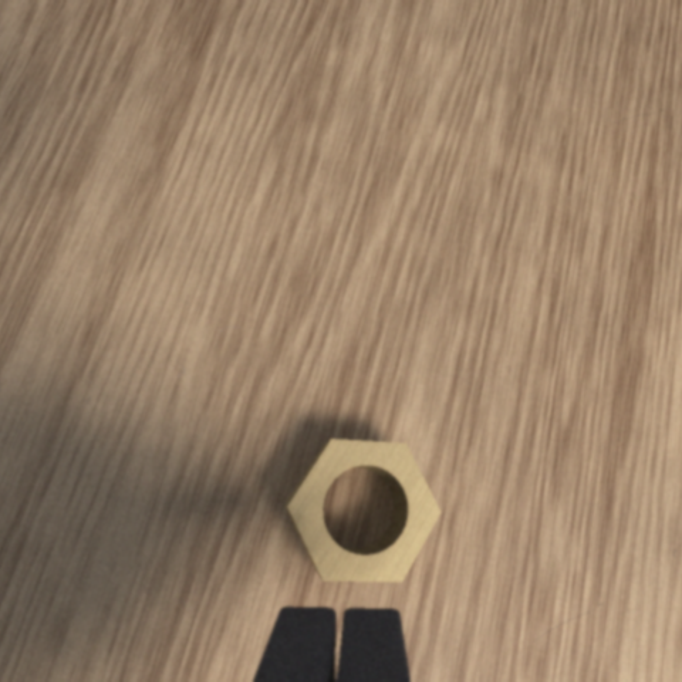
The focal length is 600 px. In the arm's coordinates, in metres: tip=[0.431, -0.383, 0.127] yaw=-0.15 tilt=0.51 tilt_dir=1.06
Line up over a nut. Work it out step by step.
Nut: at (401, 529)
Going straight down, the gripper lands at: (313, 596)
Gap right in the image ≈ 0.019 m
Gap up in the image ≈ 0.017 m
Image right, in the arm's axes = (cos(yaw), sin(yaw)) = (cos(-0.15), sin(-0.15)) = (0.989, -0.149)
Image up, in the arm's axes = (-sin(yaw), cos(yaw)) = (0.149, 0.989)
Move = gap right × image right + gap up × image up = 0.019 × (0.989, -0.149) + 0.017 × (0.149, 0.989) = (0.021, 0.014) m
Target = tip + move = (0.431, -0.383) + (0.021, 0.014) = (0.452, -0.369) m
Distance to move = √(0.021² + 0.014²) = 0.025 m
Already lined up (within 0.02 m)? 0.025 ≥ 0.02, so no
